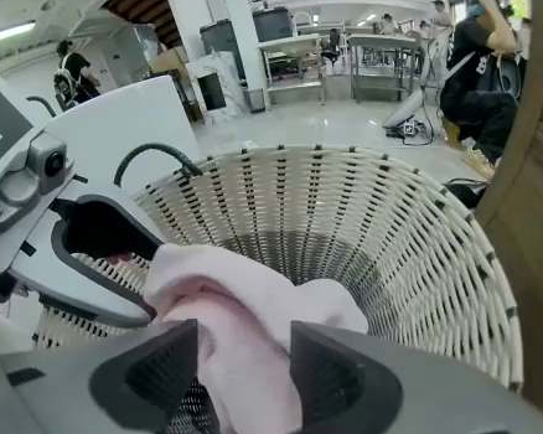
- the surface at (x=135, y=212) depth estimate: 0.14m
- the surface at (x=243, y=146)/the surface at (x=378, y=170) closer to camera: the surface at (x=378, y=170)
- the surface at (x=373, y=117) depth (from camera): 1.58m
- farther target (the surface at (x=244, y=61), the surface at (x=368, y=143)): the surface at (x=244, y=61)
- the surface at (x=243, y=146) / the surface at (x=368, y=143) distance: 0.88m
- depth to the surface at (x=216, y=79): 1.84m
